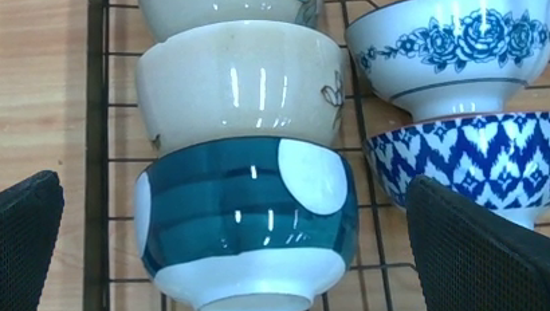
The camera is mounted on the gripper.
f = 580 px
The distance from the camera to the point at (267, 272) is 10.0 inches.
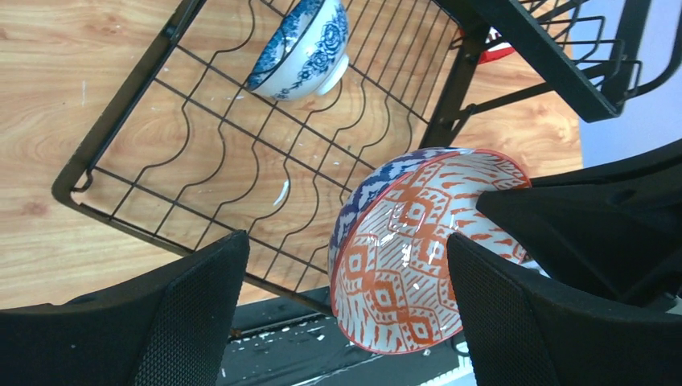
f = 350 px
The distance from the camera to the point at (369, 315) is 7.5 inches.
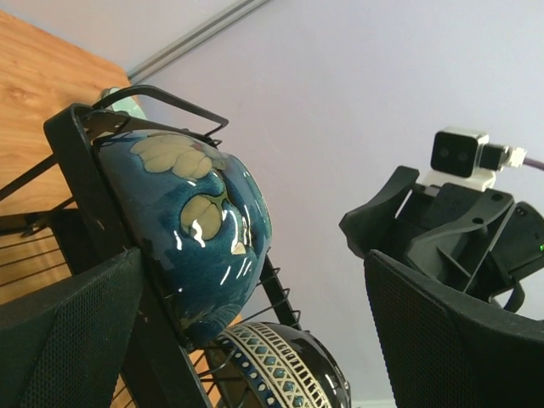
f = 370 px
The distance from the camera to the point at (343, 306) is 34.2 inches.
